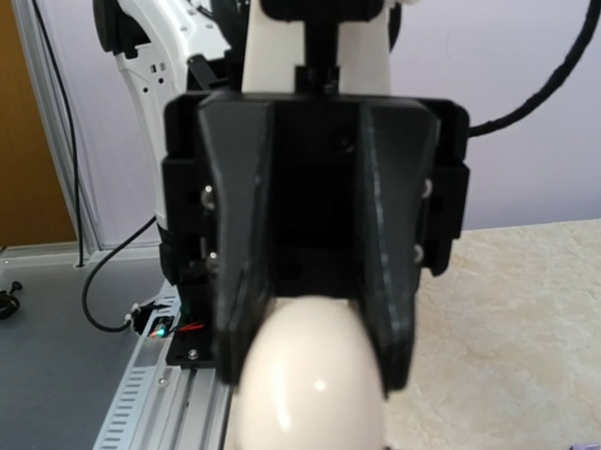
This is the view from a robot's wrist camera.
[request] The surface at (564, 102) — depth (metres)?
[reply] 0.695 metres
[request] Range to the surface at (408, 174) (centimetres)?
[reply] 10.8 centimetres
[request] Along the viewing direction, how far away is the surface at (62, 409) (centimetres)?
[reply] 47.8 centimetres
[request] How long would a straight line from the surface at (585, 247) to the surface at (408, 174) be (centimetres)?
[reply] 68.9 centimetres
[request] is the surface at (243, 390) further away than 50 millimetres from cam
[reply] Yep
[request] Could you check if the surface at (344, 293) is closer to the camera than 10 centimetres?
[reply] Nope
